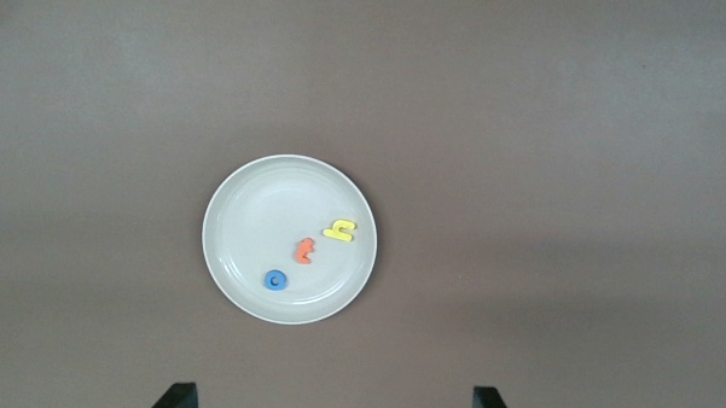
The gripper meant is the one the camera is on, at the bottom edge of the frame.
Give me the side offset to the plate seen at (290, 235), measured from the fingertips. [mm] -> left 80 mm
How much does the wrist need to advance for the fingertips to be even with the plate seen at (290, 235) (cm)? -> 39.3 cm
